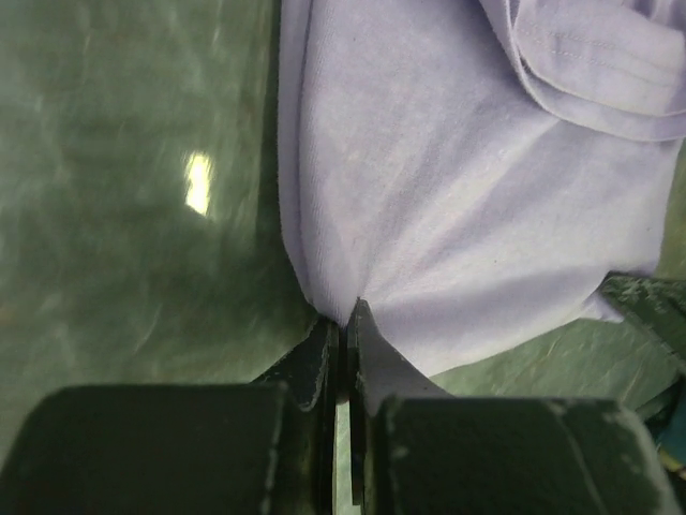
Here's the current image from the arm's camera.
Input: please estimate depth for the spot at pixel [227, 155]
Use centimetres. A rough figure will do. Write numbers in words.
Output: twelve centimetres
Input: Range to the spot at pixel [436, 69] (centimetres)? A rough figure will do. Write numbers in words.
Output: fourteen centimetres
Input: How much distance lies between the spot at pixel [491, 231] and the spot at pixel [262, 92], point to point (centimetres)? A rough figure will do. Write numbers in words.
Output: eleven centimetres
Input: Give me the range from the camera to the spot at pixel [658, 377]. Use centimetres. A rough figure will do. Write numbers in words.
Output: forty-five centimetres
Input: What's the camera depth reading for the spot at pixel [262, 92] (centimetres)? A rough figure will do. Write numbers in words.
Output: twelve centimetres
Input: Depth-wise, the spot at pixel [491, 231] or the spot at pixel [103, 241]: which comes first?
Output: the spot at pixel [103, 241]
